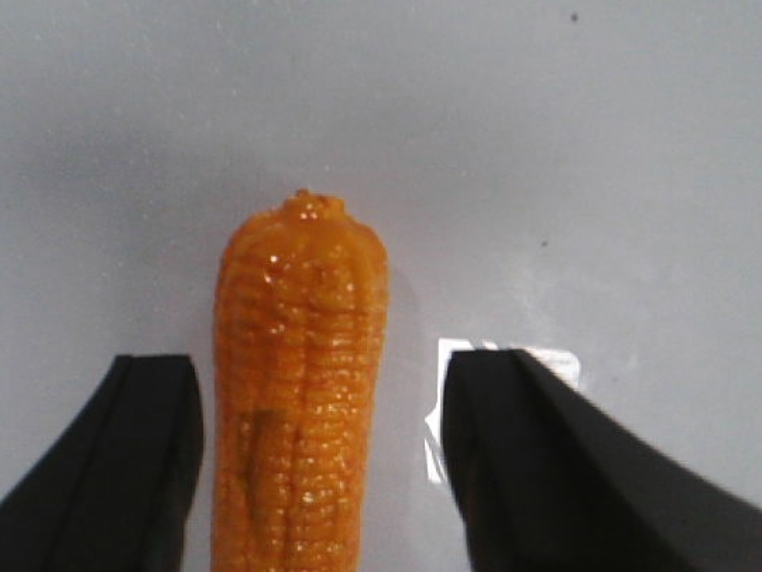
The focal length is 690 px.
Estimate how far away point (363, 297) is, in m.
0.163
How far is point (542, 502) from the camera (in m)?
0.084
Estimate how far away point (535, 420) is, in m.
0.096
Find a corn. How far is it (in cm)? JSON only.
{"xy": [299, 318], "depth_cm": 16.0}
